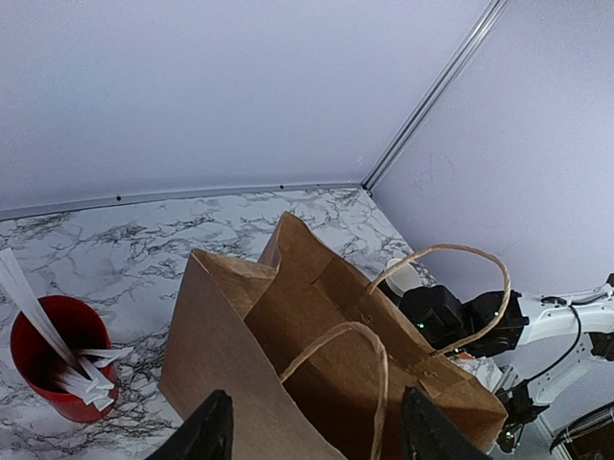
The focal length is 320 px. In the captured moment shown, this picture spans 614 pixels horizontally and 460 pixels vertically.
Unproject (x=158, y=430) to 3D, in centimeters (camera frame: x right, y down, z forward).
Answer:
(-20.2, 25.5, 33.9)

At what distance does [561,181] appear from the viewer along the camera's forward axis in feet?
2.052

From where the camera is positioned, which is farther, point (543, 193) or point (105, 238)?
point (543, 193)

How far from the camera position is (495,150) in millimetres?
746

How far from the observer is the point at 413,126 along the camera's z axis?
906 millimetres

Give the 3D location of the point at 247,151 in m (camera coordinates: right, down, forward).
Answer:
(-0.145, -0.185, 0.686)

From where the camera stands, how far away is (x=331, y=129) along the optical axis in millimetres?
775

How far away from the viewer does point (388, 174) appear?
3.339 ft

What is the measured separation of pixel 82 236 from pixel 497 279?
964mm

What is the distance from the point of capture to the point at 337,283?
10.35 inches

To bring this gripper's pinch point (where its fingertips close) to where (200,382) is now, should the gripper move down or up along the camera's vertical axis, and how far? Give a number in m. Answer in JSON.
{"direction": "down", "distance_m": 0.070}

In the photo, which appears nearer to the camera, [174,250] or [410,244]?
[174,250]

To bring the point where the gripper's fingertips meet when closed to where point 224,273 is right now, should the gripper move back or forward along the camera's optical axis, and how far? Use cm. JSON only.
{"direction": "forward", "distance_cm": 11.6}

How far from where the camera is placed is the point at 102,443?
29.0 cm

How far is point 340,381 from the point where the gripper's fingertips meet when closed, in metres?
0.222

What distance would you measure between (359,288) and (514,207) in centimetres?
69.3

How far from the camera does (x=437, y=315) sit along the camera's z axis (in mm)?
385

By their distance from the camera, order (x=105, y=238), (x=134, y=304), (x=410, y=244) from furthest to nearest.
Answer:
(x=410, y=244) → (x=105, y=238) → (x=134, y=304)

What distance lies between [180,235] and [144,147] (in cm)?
18.0

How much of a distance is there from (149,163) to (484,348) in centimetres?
64.4

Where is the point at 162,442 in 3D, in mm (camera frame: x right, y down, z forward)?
(-195, 267, 331)

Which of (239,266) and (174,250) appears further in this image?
(174,250)

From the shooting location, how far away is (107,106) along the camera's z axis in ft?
1.389

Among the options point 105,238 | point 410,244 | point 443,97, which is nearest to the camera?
point 105,238

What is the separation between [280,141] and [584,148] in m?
0.738

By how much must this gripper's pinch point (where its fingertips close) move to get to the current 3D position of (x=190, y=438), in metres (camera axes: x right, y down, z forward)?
(-0.030, -0.005, -0.029)

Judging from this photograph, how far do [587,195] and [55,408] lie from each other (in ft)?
3.437
